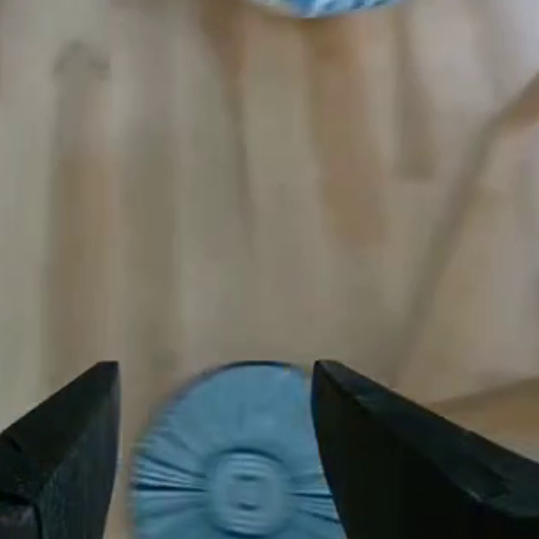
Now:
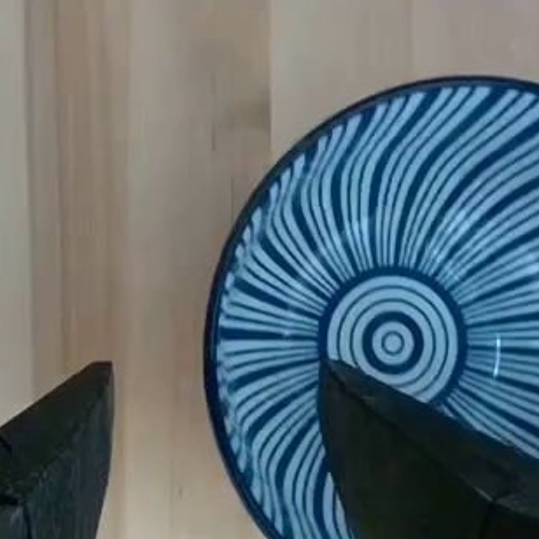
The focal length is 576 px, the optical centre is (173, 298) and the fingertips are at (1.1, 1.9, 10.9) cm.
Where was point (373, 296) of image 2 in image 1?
[233, 464]
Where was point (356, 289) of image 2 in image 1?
[224, 460]
